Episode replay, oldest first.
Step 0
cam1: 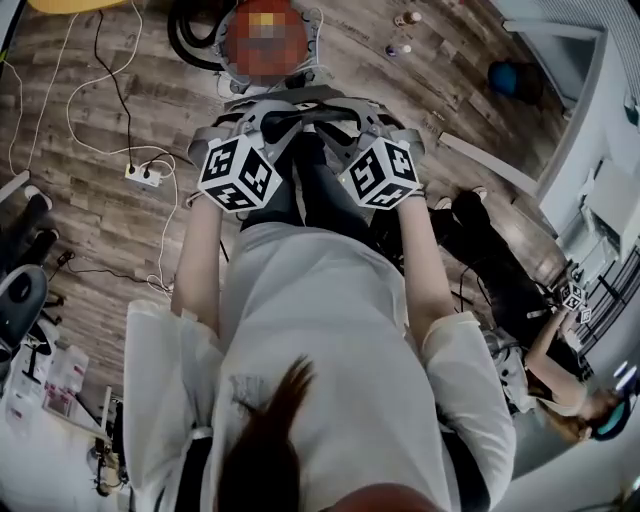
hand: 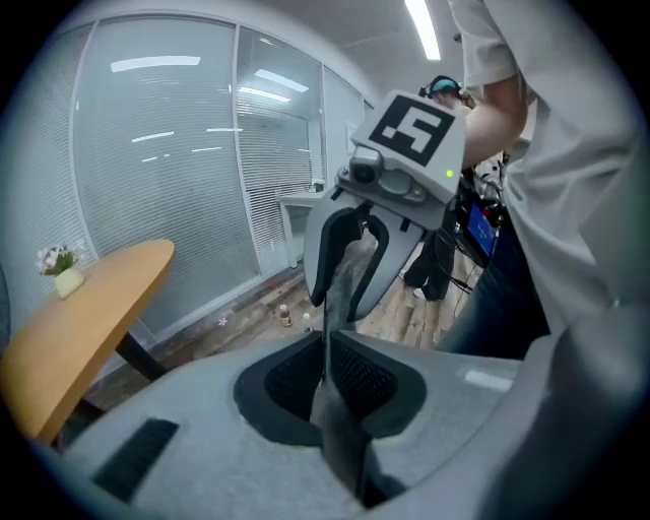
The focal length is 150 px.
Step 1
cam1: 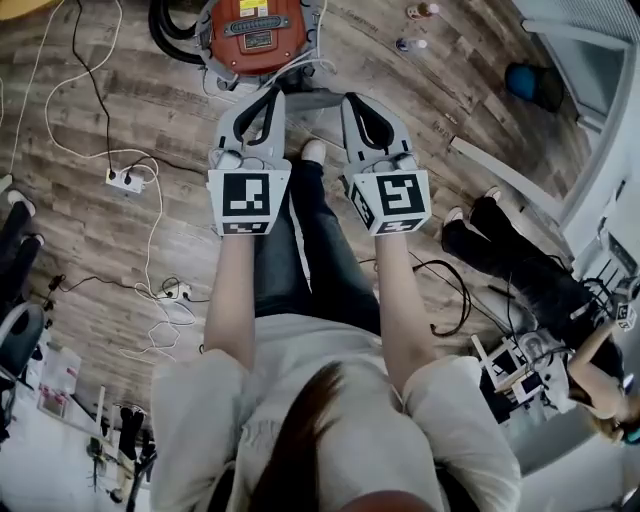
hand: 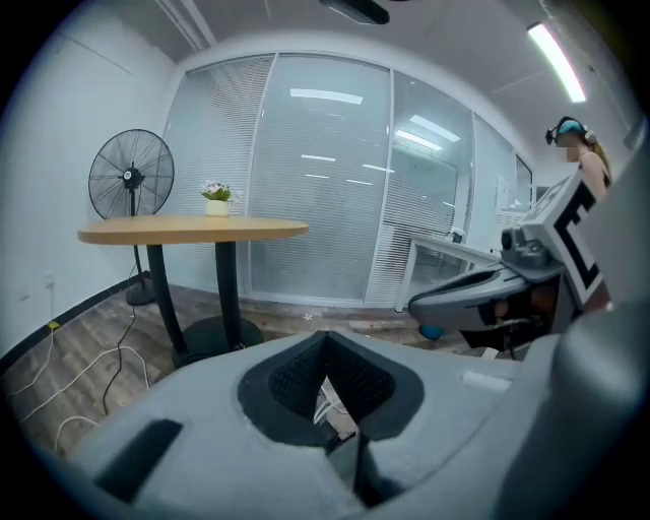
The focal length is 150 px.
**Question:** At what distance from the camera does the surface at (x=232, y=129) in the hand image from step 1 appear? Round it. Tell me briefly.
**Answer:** Roughly 38 in from the viewpoint.

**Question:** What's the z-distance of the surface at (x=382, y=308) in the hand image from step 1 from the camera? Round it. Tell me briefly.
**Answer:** Close to 57 in.

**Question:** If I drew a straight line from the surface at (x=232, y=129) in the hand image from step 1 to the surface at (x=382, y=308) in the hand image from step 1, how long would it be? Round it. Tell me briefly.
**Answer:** ~85 in

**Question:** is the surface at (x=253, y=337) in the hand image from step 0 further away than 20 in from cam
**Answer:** yes

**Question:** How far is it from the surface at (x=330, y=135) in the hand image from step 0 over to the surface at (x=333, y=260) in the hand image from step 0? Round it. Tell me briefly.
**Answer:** roughly 84 in

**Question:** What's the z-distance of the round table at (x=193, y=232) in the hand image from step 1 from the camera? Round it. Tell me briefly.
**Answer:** Looks like 9 in.

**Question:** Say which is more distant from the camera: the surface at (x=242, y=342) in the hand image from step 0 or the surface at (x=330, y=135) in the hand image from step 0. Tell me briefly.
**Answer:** The surface at (x=330, y=135) in the hand image from step 0, it's more distant.

